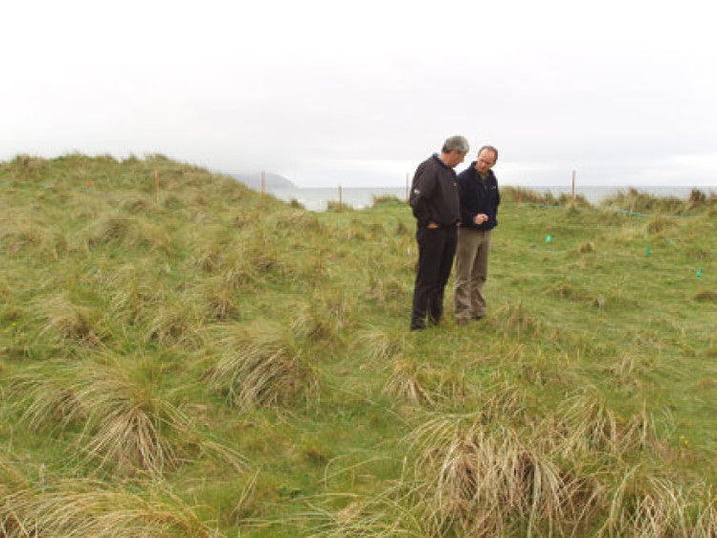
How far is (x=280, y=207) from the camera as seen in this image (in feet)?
40.1

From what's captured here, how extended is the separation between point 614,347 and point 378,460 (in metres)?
2.63

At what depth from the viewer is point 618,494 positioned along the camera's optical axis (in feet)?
6.96

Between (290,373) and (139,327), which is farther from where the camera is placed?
(139,327)

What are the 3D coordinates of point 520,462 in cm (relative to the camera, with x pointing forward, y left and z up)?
(228, -73, -88)

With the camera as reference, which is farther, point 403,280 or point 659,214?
point 659,214

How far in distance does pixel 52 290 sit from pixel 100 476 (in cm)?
339

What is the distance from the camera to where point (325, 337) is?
429 cm

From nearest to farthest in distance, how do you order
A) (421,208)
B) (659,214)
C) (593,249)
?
(421,208), (593,249), (659,214)

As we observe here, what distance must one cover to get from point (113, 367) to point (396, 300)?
10.1 feet

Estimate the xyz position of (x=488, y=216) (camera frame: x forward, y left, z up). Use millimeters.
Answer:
(4665, -1208, 484)

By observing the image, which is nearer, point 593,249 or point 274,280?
point 274,280

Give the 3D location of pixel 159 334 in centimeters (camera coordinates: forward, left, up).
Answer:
(415, 164, -54)

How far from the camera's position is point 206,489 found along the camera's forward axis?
7.64 feet

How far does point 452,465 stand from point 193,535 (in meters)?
1.10

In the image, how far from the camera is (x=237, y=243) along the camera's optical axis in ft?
23.4

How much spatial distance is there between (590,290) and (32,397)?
5.51 meters

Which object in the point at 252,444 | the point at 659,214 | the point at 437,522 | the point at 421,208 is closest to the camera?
the point at 437,522

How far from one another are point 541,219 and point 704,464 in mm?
9341

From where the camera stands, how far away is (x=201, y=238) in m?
7.28

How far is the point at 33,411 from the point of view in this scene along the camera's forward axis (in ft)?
9.52

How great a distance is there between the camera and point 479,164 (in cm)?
458

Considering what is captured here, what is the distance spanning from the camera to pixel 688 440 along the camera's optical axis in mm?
2810
